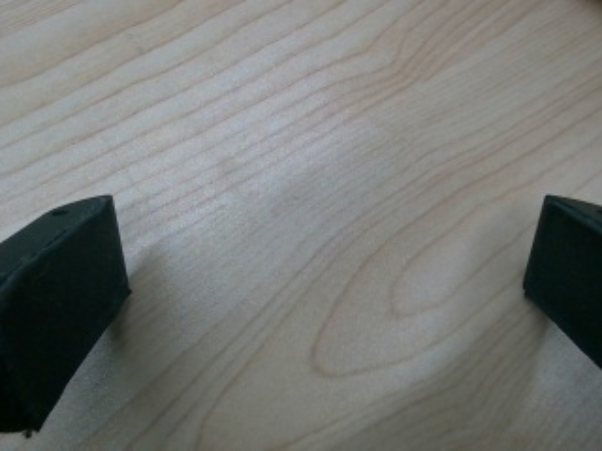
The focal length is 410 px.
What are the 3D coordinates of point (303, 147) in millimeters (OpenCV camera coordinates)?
(1, -21, 111)

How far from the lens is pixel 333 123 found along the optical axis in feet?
0.38

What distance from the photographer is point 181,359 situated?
0.09 meters

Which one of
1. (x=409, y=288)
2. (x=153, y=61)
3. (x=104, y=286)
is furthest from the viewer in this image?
(x=153, y=61)

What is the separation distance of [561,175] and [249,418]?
10.1cm

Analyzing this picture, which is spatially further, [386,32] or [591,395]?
[386,32]

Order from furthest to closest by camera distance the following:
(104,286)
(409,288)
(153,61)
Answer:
(153,61)
(409,288)
(104,286)

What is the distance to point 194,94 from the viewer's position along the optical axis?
0.12 metres

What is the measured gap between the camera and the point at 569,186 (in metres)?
0.11

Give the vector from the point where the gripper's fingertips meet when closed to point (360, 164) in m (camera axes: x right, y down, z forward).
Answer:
(0.011, -0.012, 0.002)

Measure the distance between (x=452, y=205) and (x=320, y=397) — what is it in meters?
0.06

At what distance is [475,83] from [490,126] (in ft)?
0.05

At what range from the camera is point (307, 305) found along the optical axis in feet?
0.32

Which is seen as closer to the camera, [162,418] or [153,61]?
[162,418]

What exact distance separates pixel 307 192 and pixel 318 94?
3.1 centimetres

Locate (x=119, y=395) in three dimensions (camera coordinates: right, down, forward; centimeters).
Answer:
(-3.9, 3.7, 8.8)

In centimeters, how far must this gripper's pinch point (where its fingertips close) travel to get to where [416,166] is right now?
2.9

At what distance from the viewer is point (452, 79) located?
0.12 m

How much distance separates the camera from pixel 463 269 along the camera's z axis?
0.10m

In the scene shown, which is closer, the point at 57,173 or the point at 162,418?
the point at 162,418

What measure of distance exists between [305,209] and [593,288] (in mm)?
62

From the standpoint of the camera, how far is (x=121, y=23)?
126 millimetres

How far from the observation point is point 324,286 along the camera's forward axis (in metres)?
0.10

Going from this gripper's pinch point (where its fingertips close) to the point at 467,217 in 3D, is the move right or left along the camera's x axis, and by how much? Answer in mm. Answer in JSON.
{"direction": "right", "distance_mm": 38}

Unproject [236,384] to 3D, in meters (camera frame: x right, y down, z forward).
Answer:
(-0.014, 0.035, 0.089)

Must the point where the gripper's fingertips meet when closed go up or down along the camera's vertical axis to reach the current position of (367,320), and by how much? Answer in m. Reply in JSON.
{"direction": "down", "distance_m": 0.027}
